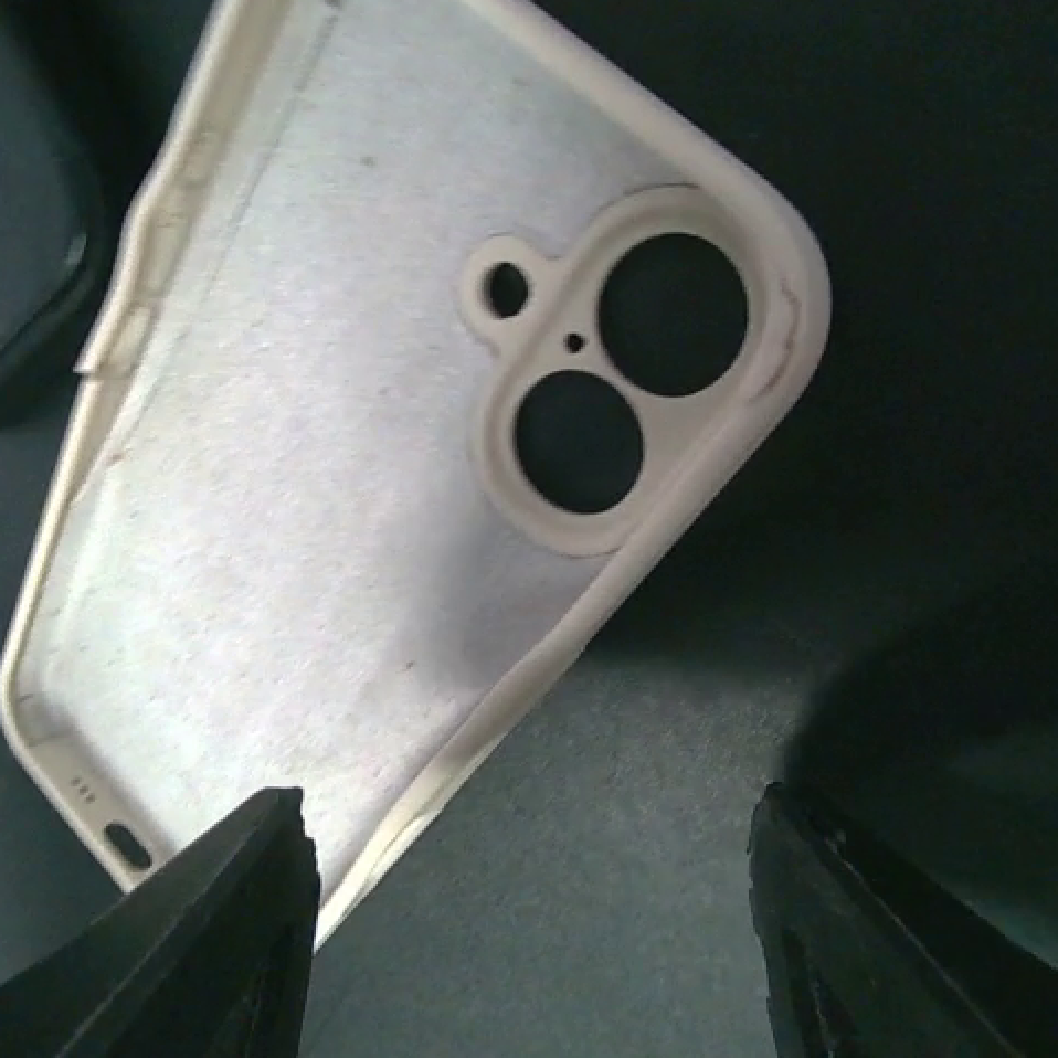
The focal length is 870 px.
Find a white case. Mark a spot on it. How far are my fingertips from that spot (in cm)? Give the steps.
Where the fingertips would meet: pixel (535, 831), depth ≈ 9.6 cm
White case: pixel (365, 506), depth ≈ 11.8 cm
Ahead = object depth − fingertip depth = 11.8 − 9.6 = 2.2 cm
Right of the fingertips ≈ -2.3 cm
Down from the fingertips ≈ -3.7 cm
Straight-line distance = √(ahead² + right² + down²) = √(2.2² + (-2.3)² + (-3.7)²) = 4.9 cm
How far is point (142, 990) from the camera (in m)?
0.056
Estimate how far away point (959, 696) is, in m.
0.088
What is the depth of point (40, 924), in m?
0.201
